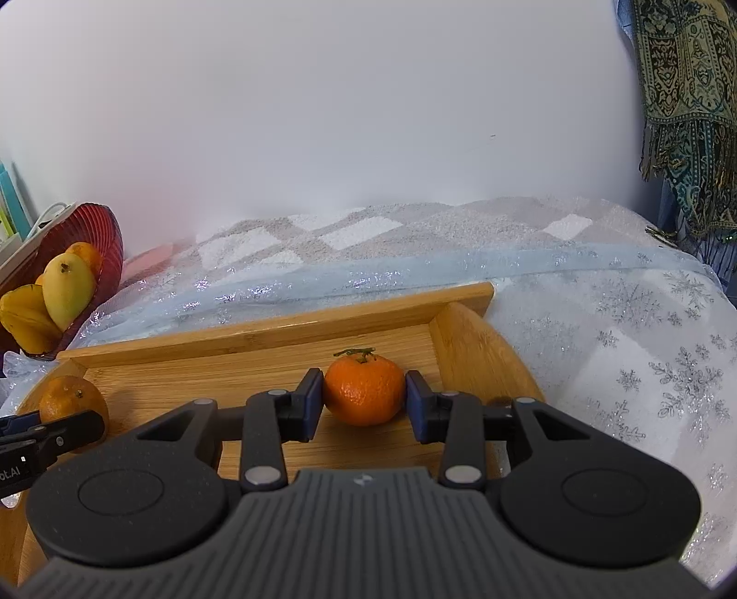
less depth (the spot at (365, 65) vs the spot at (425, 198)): spot at (365, 65)
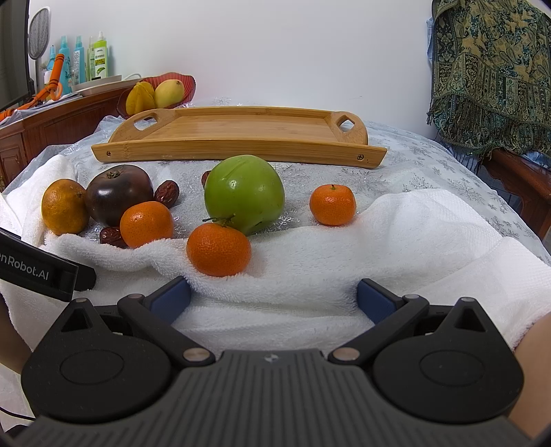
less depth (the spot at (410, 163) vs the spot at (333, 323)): spot at (333, 323)
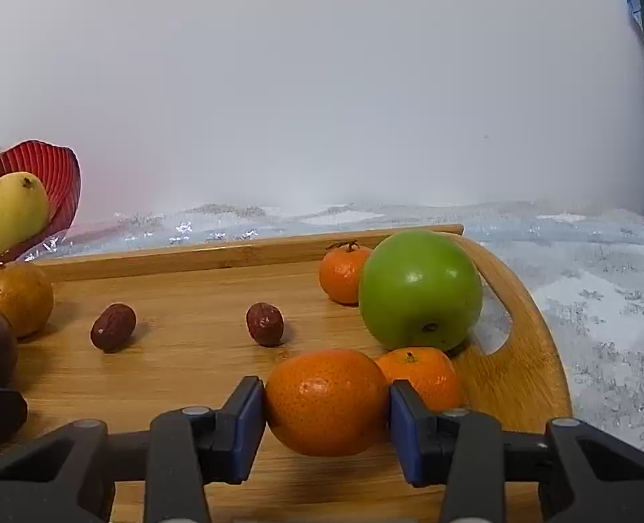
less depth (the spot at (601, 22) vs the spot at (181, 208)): spot at (601, 22)
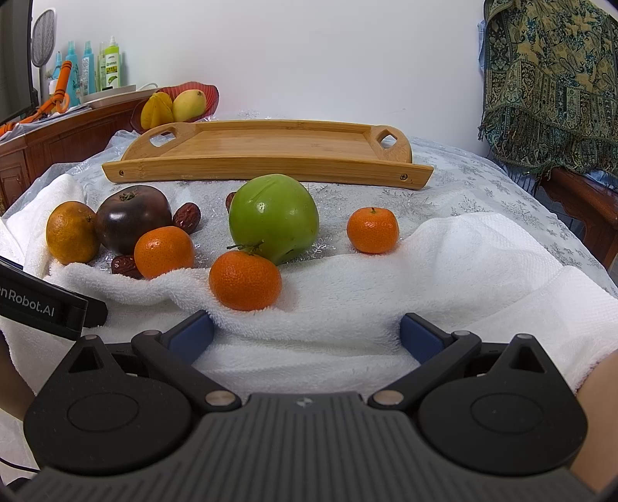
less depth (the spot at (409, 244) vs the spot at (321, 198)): spot at (409, 244)
